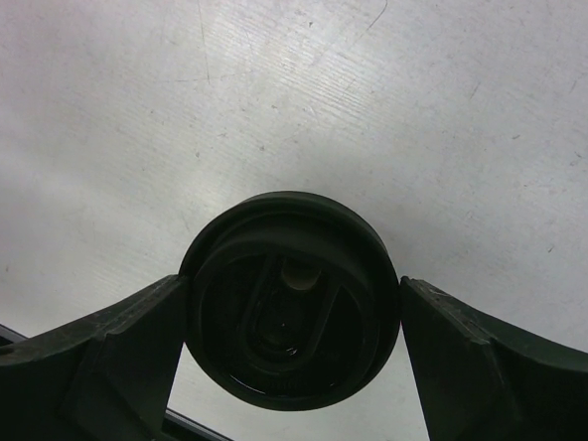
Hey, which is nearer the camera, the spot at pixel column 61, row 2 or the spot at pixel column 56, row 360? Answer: the spot at pixel column 56, row 360
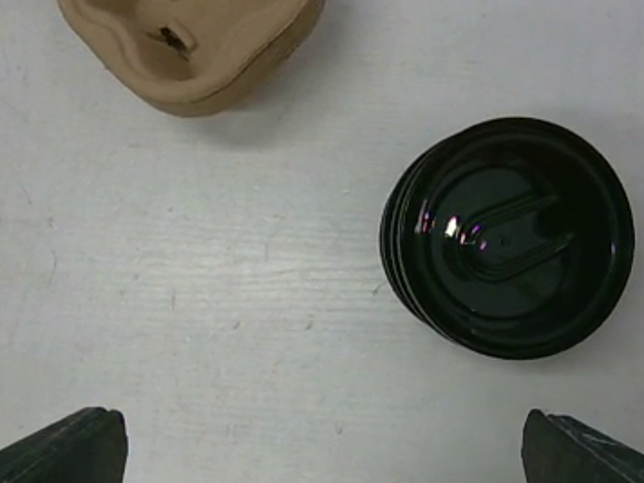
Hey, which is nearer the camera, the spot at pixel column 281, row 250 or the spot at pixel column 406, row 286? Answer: the spot at pixel column 406, row 286
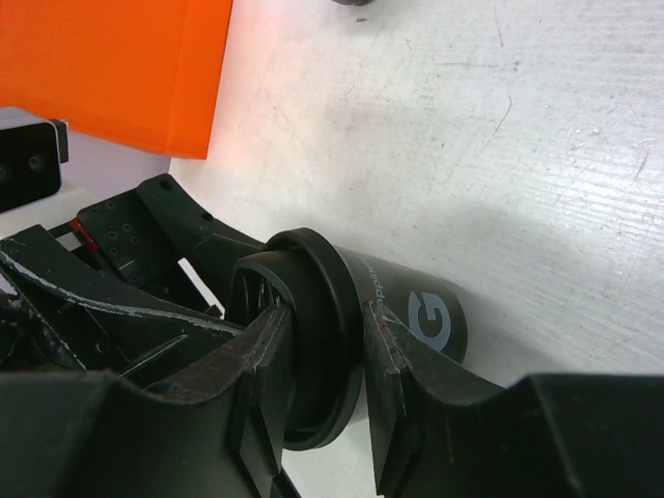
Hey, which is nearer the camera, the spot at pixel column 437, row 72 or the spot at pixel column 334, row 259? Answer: the spot at pixel column 334, row 259
